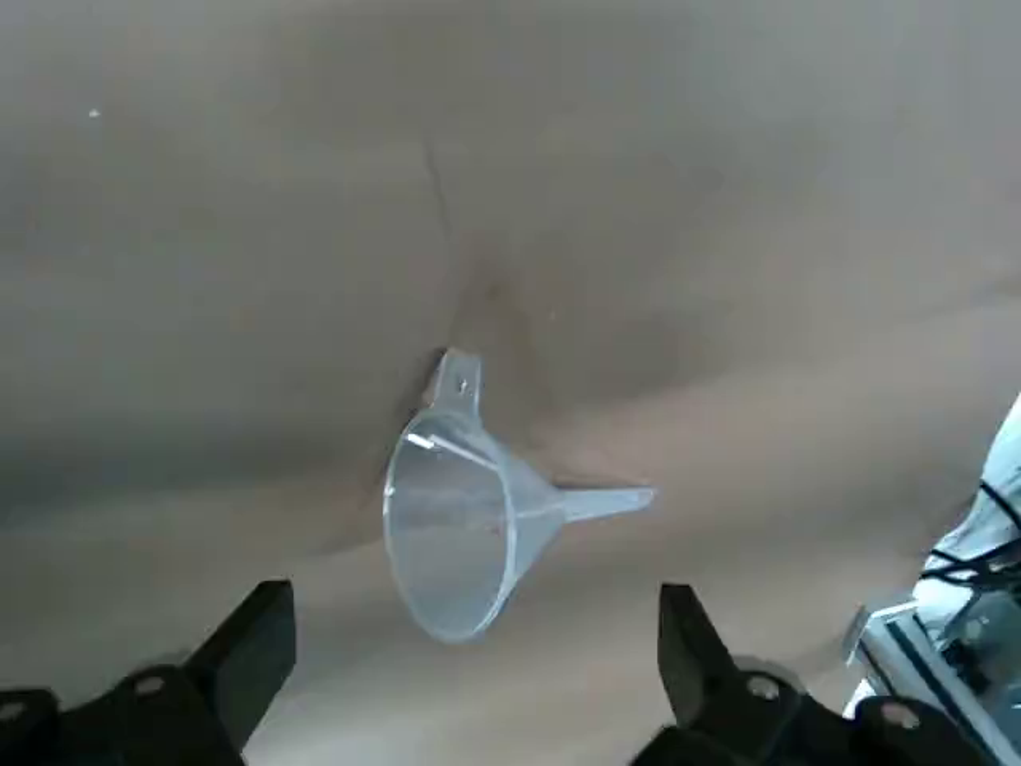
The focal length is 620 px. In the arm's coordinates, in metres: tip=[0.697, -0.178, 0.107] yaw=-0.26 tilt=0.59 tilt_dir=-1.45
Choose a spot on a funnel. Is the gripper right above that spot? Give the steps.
Funnel: at (469, 514)
Where the gripper would land: (425, 350)
Gap right in the image ≈ 0.012 m
Gap up in the image ≈ -0.094 m
Image right, in the arm's axes = (cos(yaw), sin(yaw)) = (cos(-0.26), sin(-0.26)) = (0.966, -0.257)
Image up, in the arm's axes = (-sin(yaw), cos(yaw)) = (0.257, 0.966)
Move = gap right × image right + gap up × image up = 0.012 × (0.966, -0.257) + (-0.094) × (0.257, 0.966) = (-0.013, -0.094) m
Target = tip + move = (0.697, -0.178) + (-0.013, -0.094) = (0.684, -0.272) m
Length of the move = √((-0.013)² + (-0.094)²) = 0.095 m
Lined up (within 0.02 m)? 0.095 ≥ 0.02, so no
